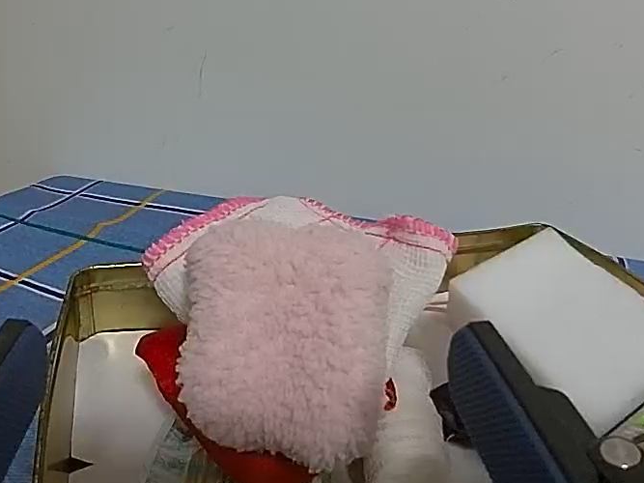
[INFO] camera range to the fluffy pink cloth @ [284, 366]: 7 inches
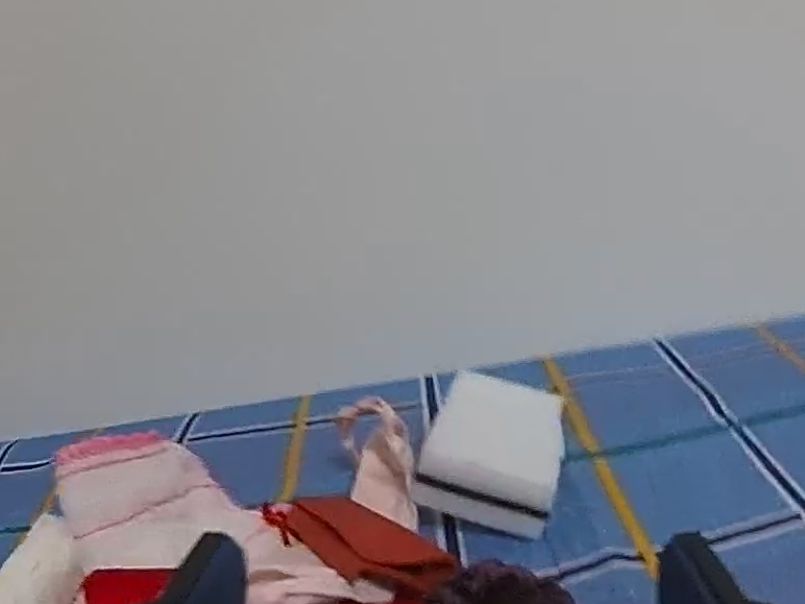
[INFO] camera range to the white sponge block @ [492, 453]: 10 inches
